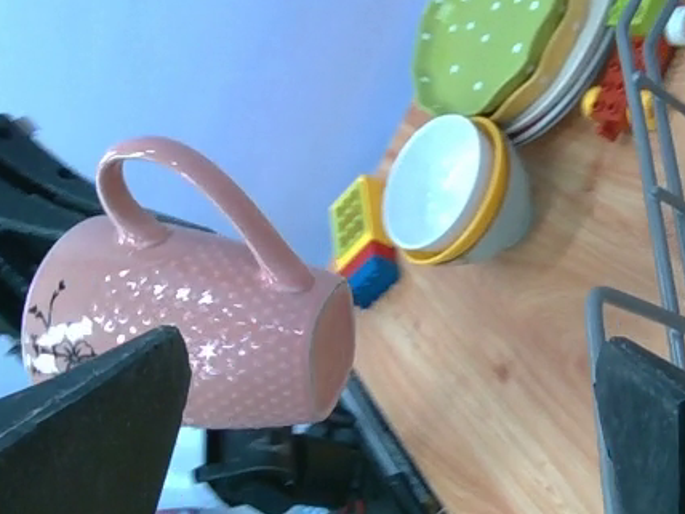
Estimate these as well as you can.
Suppose the picture is rotated 180 degrees. Which side of the gripper would the pink mug then be on, left or right?
=> Right
Which side of the frame, left or right, holds the pink mug?
=> Left
